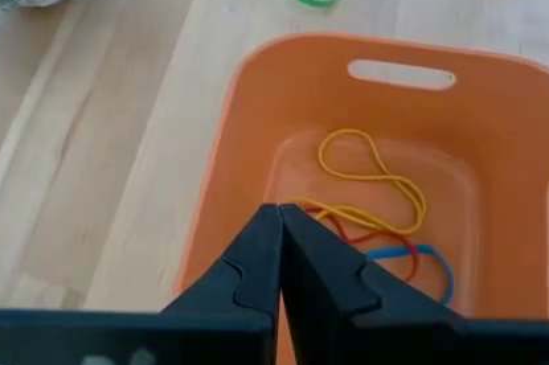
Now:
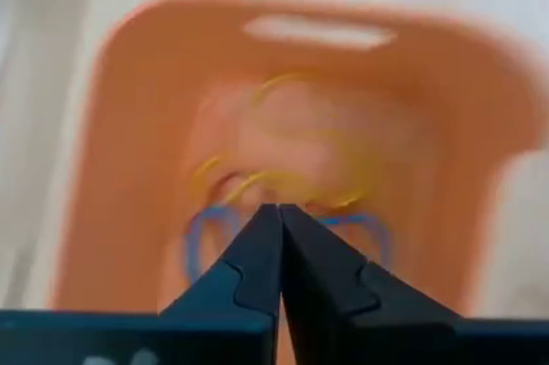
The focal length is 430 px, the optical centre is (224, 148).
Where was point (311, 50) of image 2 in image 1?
[385, 95]
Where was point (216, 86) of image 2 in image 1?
[287, 135]
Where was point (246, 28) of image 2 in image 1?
[342, 70]
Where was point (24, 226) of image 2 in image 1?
[79, 264]
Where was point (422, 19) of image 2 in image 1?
[488, 56]
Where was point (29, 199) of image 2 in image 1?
[89, 236]
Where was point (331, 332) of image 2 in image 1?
on the gripper
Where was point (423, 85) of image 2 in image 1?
[467, 129]
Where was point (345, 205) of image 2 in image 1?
[405, 238]
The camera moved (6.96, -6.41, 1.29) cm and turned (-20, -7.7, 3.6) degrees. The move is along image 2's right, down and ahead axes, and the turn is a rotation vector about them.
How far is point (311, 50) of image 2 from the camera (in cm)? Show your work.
In image 1: (385, 95)
Lens distortion: small
Corrected for the turn = (385, 95) rotated by (20, 7.7, -3.6) degrees = (471, -96)
Disparity in x = 471 - 311 = 160 px
Pixels from centre = 471 - 224 = 247 px
Depth = (focal length · move right - pixels from centre · move ahead) / disparity = (430 · 6.96 - 247 · 1.29) / 160 = (2992.8 - 318.63) / 160 = 2674.17 / 160 = 16.7 cm
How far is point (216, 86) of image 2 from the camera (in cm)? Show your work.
In image 1: (287, 135)
Lens distortion: small
Corrected for the turn = (287, 135) rotated by (20, 7.7, -3.6) degrees = (350, -33)
Disparity in x = 350 - 216 = 134 px
Pixels from centre = 350 - 224 = 126 px
Depth = (focal length · move right - pixels from centre · move ahead) / disparity = (430 · 6.96 - 126 · 1.29) / 134 = (2992.8 - 162.54) / 134 = 2830.26 / 134 = 21.1 cm
